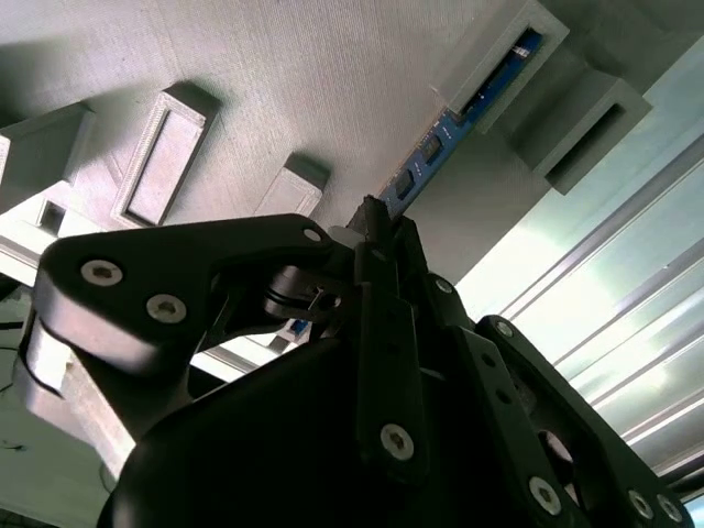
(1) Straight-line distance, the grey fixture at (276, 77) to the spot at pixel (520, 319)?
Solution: 153 mm
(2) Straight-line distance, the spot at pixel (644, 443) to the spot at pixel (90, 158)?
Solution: 321 mm
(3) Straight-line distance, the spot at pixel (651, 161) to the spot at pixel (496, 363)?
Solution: 126 mm
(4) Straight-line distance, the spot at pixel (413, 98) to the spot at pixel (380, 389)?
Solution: 112 mm
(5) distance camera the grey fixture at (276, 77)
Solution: 150 mm
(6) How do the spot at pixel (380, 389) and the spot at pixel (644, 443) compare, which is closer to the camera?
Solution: The spot at pixel (380, 389)
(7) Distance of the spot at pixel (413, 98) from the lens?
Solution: 152 mm
